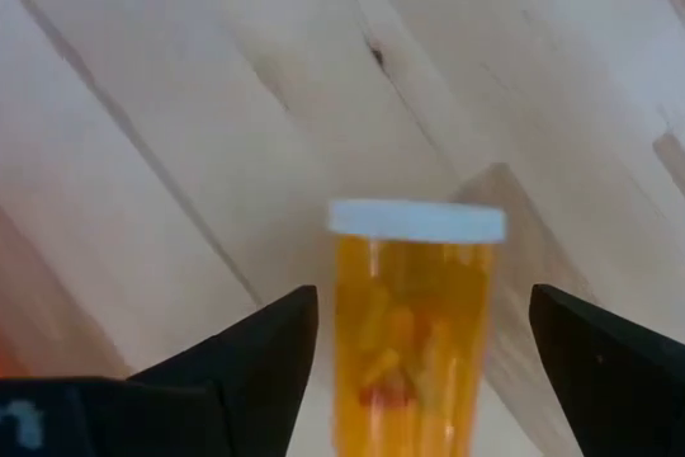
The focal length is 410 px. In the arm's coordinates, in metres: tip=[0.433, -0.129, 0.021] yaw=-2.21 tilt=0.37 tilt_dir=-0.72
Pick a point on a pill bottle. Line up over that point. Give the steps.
Pill bottle: at (414, 343)
Where the gripper would land: (423, 297)
Error right in the picture: about -0.003 m
Error up in the picture: about -0.014 m
Picture right, in the arm's axes = (cos(yaw), sin(yaw)) = (cos(-2.21), sin(-2.21)) = (-0.597, -0.803)
Picture up, in the arm's axes = (-sin(yaw), cos(yaw)) = (0.803, -0.597)
Move = error right * picture right + error up * picture up = -0.003 * (-0.597, -0.803) + (-0.014) * (0.803, -0.597) = (-0.009, 0.011) m
Target = tip + move = (0.433, -0.129) + (-0.009, 0.011) = (0.424, -0.118) m
Length of the move = sqrt((-0.009)^2 + 0.011^2) = 0.014 m
Lined up before the move (within 0.02 m)? 0.014 < 0.02, so yes
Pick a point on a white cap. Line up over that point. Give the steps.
White cap: at (417, 221)
Where the gripper would land: (423, 297)
Error right in the picture: about -0.002 m
Error up in the picture: about 0.022 m
Picture right, in the arm's axes = (cos(yaw), sin(yaw)) = (cos(-2.21), sin(-2.21)) = (-0.597, -0.803)
Picture up, in the arm's axes = (-sin(yaw), cos(yaw)) = (0.803, -0.597)
Move = error right * picture right + error up * picture up = -0.002 * (-0.597, -0.803) + 0.022 * (0.803, -0.597) = (0.019, -0.012) m
Target = tip + move = (0.433, -0.129) + (0.019, -0.012) = (0.452, -0.141) m
Length of the move = sqrt(0.019^2 + (-0.012)^2) = 0.022 m
Lined up before the move (within 0.02 m)? 0.022 >= 0.02, so no
